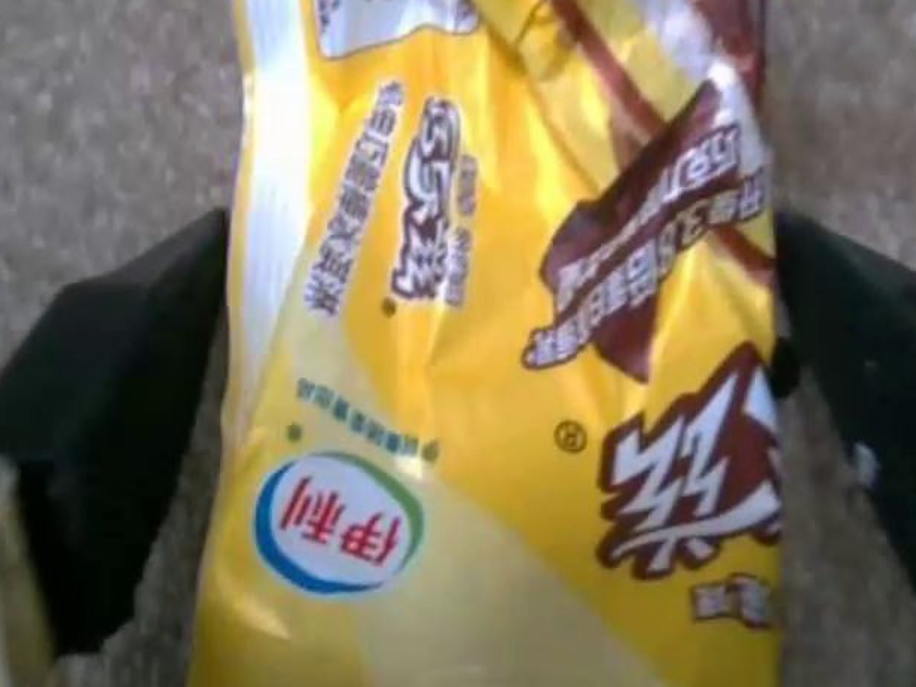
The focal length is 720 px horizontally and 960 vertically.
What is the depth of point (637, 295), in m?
0.10
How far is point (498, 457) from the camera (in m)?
0.10
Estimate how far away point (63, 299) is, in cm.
9.6
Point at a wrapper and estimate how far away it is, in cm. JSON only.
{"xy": [494, 275], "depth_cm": 10.6}
